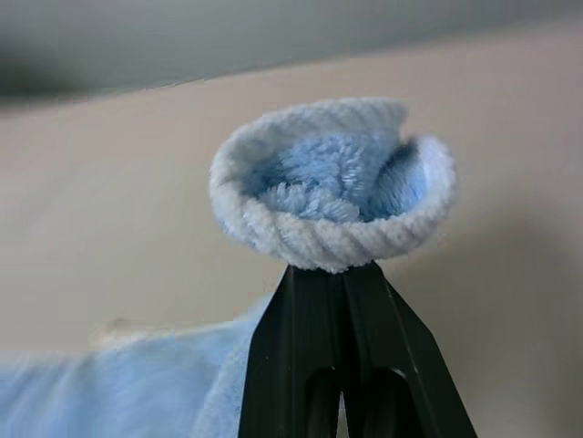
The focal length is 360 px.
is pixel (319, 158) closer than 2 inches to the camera nope
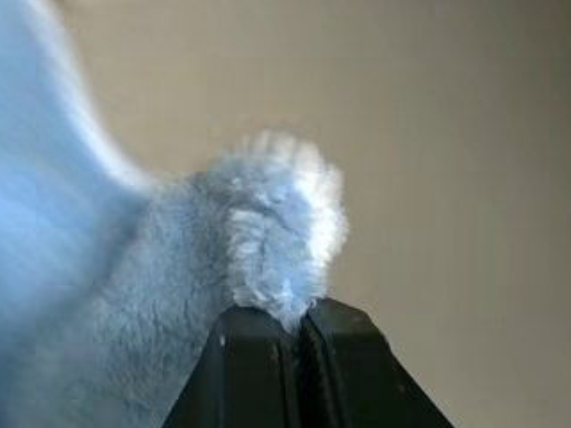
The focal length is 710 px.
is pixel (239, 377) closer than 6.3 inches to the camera yep
